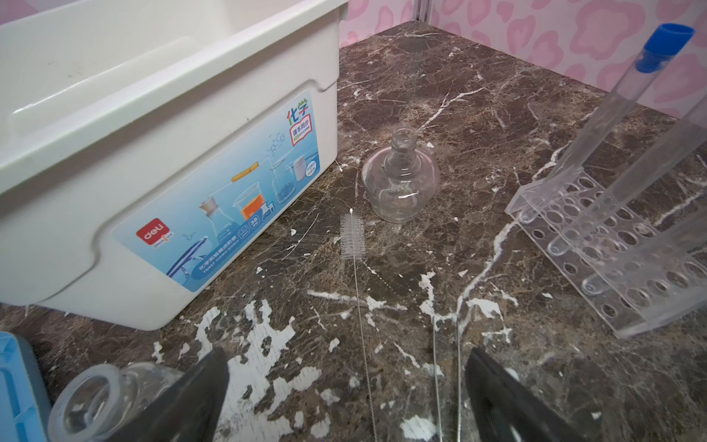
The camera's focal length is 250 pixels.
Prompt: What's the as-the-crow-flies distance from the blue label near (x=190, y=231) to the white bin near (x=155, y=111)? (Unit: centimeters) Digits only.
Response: 8.7

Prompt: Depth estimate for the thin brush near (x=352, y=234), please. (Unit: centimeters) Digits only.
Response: 26.2

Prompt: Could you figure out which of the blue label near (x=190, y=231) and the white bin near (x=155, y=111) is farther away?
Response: blue label

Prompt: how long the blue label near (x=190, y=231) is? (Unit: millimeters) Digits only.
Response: 179

